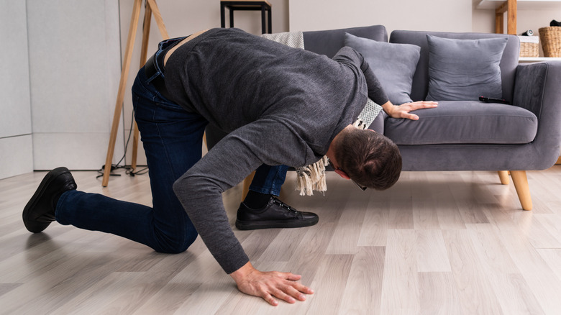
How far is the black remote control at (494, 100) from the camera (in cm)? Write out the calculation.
Opposite edges: (478, 99), (509, 103)
True size parallel to the image plane ≈ 15.0 cm
Apparent size = √((509 − 478)² + (103 − 99)²) = 31 px
Focal length ≈ 510 px
Distance = focal length × true size / apparent size = 510 × 15.0 / 31 = 246.8 cm
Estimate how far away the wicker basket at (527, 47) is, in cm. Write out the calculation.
Opposite edges: (528, 36), (528, 57)
True size parallel to the image plane ≈ 13.1 cm
Apparent size = 57 − 36 = 21 px
Distance = focal length × true size / apparent size = 510 × 13.1 / 21 = 318.1 cm
